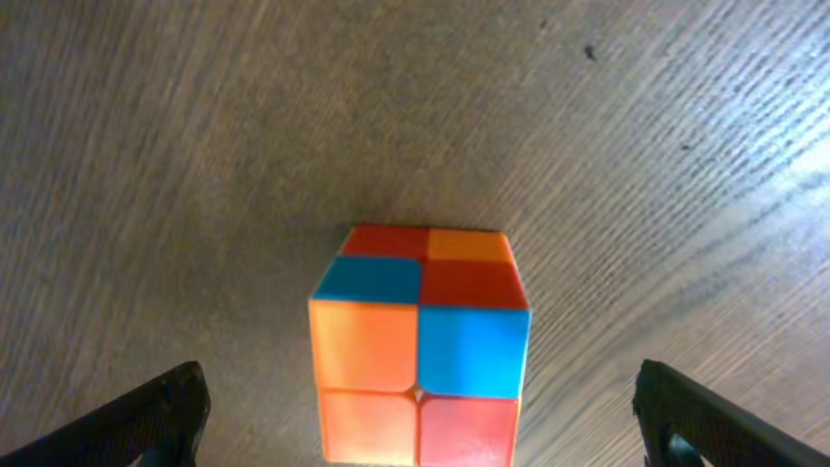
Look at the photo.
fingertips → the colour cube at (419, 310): 0.018 m.
